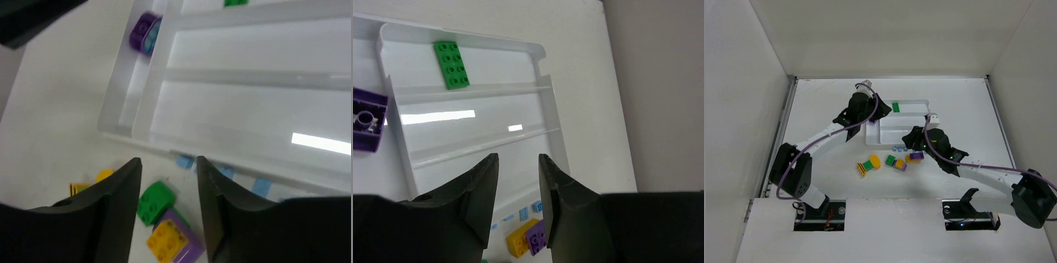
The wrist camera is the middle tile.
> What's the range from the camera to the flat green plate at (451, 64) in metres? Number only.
0.297
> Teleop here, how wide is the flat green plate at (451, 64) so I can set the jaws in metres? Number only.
0.033
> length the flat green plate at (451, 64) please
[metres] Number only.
0.067
